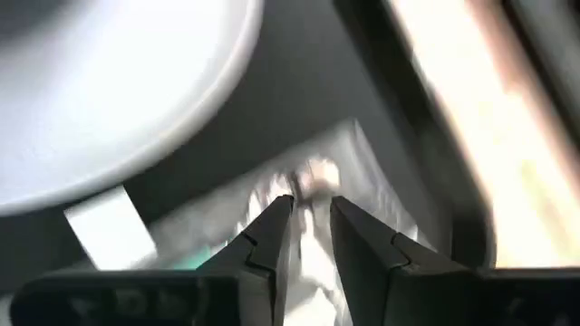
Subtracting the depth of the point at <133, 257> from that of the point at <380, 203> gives 64 millimetres.
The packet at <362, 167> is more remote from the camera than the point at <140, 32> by 51 millimetres.
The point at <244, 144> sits 180 millimetres from the camera.
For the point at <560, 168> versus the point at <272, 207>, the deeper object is the point at <560, 168>.
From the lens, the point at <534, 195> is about 263 millimetres away.
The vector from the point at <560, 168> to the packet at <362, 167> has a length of 222 millimetres.
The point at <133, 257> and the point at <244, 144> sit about 84 millimetres from each other.
